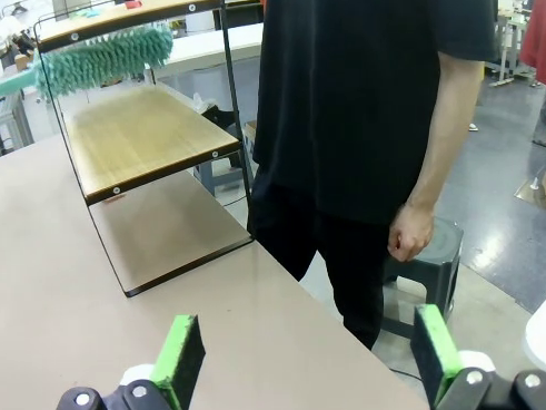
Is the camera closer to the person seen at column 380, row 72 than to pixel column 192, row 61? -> Yes.
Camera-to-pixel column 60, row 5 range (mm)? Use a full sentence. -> The range from the camera to pixel column 60, row 5 is 5030 millimeters.
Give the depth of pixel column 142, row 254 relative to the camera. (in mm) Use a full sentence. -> Seen from the camera, pixel column 142, row 254 lies at a depth of 588 millimeters.
